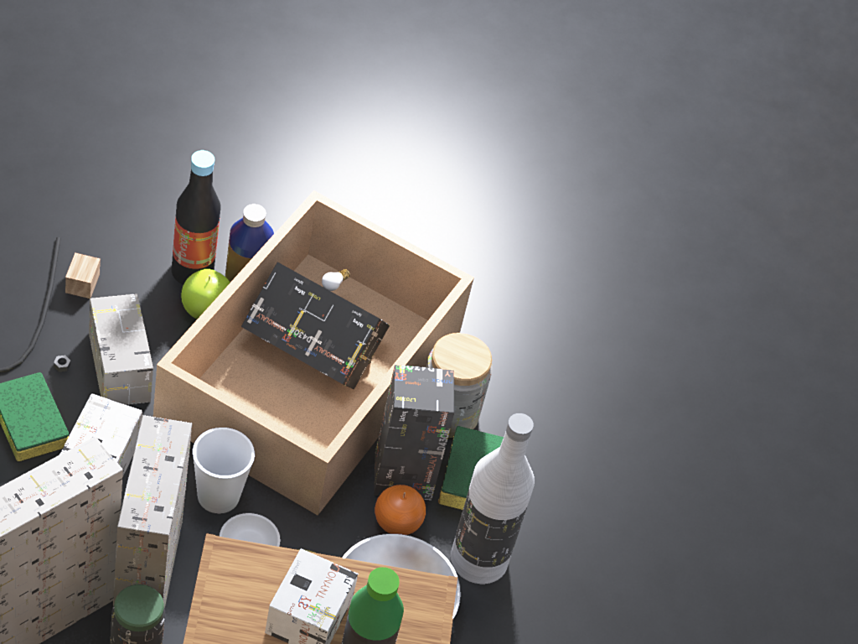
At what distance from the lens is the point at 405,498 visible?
2.700 meters

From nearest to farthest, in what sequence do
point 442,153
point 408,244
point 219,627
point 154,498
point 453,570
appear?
point 219,627, point 154,498, point 453,570, point 408,244, point 442,153

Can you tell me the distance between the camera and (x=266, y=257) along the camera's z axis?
9.322 ft

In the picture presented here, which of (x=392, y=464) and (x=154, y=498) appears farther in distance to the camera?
(x=392, y=464)

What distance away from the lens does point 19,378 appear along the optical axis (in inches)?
108.98

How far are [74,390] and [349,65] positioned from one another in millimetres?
756

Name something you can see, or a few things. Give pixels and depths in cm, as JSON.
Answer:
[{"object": "box", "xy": [121, 349], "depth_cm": 276.4}]

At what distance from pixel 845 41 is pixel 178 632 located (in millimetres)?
1571

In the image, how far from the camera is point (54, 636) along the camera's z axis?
8.435ft

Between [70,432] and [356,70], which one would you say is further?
[356,70]

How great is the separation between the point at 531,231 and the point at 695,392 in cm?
35.3

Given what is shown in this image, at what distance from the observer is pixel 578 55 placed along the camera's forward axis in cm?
335.4

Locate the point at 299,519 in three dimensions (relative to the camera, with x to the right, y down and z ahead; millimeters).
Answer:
(-168, 256, 2729)

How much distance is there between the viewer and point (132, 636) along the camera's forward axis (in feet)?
8.124

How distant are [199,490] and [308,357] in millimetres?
247

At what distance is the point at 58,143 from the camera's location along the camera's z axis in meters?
3.074

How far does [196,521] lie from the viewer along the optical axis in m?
2.703

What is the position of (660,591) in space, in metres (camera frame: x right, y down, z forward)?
(0.302, 0.351, 2.741)
